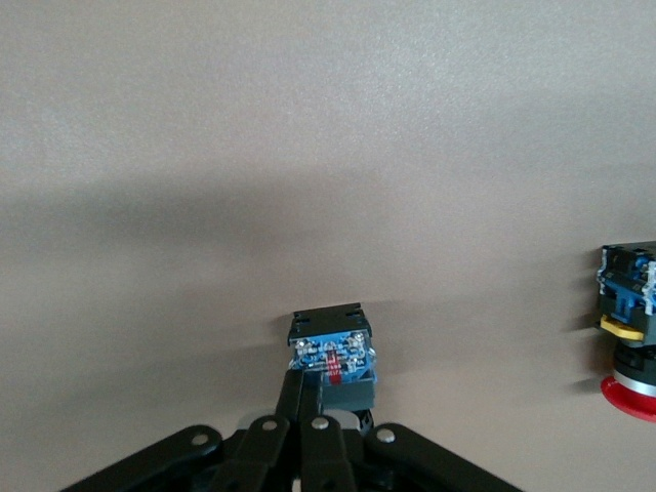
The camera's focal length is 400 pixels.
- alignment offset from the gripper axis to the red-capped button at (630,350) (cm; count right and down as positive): +14.6, -1.2
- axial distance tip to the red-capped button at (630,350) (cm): 1.3
